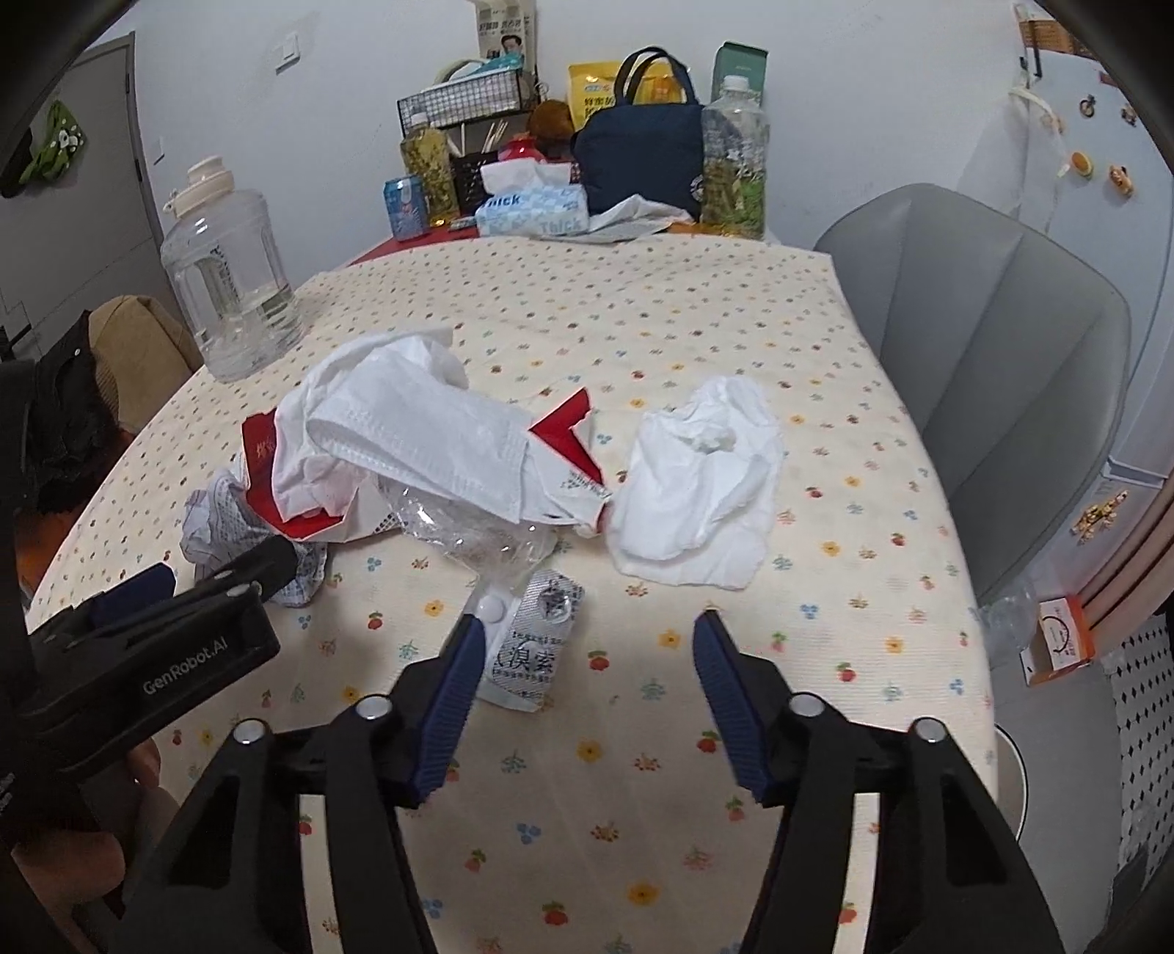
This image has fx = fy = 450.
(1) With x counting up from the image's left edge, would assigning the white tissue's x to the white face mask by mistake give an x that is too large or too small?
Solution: too large
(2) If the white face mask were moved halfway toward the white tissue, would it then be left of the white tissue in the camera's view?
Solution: yes
